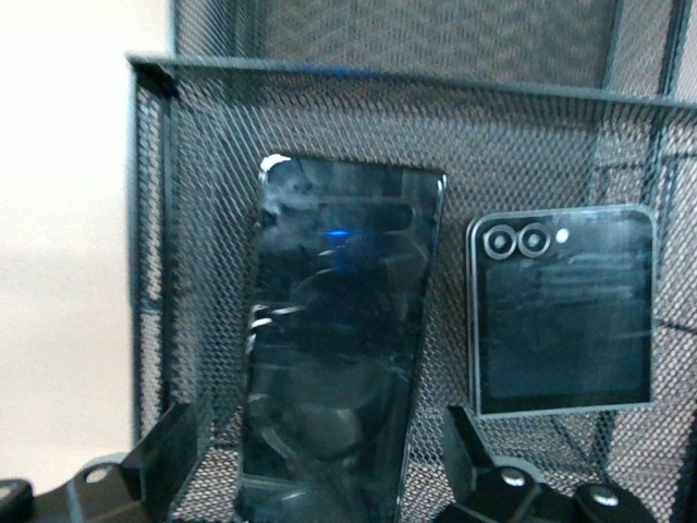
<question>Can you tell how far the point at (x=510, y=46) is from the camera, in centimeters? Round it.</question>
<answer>28 cm.</answer>
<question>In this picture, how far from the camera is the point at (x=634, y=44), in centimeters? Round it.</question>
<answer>It's 27 cm away.</answer>
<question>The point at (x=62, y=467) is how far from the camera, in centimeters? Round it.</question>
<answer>It's roughly 32 cm from the lens.</answer>
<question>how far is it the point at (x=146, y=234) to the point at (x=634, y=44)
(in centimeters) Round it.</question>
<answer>Estimated: 31 cm.</answer>
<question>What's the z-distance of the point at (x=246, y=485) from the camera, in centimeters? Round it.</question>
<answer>The depth is 18 cm.</answer>
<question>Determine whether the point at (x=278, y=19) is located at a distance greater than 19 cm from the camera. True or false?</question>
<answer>true</answer>
